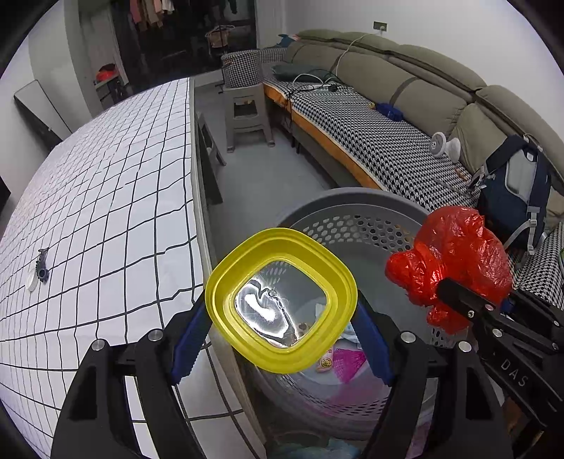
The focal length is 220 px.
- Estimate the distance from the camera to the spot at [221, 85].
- 2728 mm
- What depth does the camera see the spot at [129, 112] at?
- 478 mm
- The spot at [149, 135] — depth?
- 329 mm
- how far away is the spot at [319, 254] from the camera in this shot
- 124 mm
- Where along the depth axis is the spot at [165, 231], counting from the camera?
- 188 mm
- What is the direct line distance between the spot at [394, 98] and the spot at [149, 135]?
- 1304 mm
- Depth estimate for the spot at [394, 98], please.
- 979 mm
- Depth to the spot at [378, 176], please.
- 720 mm
